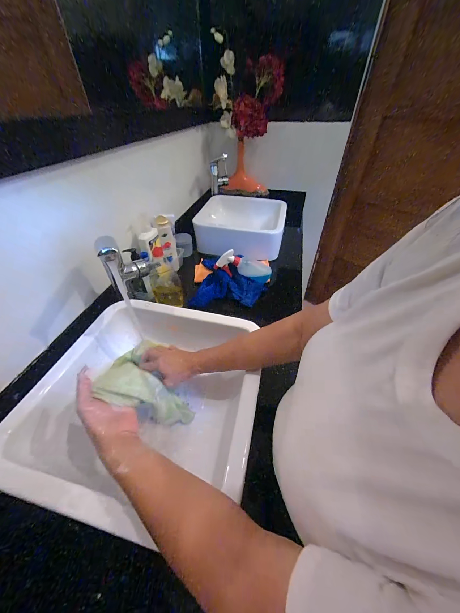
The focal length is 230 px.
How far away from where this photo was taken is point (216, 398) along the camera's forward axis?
1.645ft

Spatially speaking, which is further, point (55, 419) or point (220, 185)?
point (220, 185)

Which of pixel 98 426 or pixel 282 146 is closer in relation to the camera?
pixel 98 426

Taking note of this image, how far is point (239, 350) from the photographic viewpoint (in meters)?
0.436

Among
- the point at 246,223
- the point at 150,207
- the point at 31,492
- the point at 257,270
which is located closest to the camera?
the point at 31,492

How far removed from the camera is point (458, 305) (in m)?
0.166

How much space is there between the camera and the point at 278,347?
41.4 cm

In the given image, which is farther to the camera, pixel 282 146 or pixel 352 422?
pixel 282 146

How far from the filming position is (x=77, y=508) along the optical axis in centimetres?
29.1

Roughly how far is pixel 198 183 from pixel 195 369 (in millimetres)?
1114

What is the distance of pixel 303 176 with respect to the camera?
131.7 cm

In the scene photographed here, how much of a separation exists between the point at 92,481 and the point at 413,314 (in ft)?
1.542

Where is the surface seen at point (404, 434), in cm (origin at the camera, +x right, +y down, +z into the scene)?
(11.9, 8.8, 15.4)

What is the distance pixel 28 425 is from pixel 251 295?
25.20 inches

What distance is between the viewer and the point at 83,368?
47.8cm

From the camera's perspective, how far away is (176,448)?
1.409 feet

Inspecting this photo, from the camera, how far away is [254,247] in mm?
963

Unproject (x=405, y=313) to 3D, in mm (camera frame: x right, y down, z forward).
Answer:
(154, 7, 200)

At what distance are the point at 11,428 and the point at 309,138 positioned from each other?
1.529 meters

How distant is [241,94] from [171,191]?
0.531 metres

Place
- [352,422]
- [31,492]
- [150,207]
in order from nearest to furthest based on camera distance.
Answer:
[352,422]
[31,492]
[150,207]

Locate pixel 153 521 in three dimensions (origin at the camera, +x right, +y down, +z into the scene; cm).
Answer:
(-8.6, 24.2, 25.5)

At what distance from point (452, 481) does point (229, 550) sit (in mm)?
228
